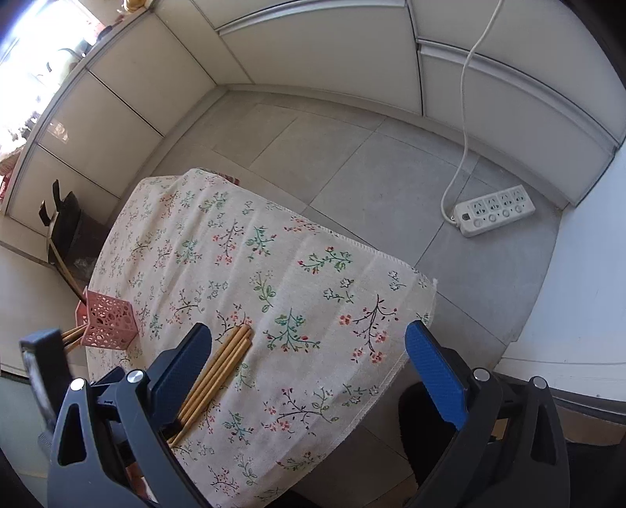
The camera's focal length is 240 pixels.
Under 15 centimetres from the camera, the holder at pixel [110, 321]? nope
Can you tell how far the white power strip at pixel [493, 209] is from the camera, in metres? around 0.388 metres
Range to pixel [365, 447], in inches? around 14.4 inches
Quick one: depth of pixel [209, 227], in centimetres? around 31.4 centimetres
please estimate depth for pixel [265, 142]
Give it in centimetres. around 74.5 centimetres
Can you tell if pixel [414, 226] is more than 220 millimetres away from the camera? yep
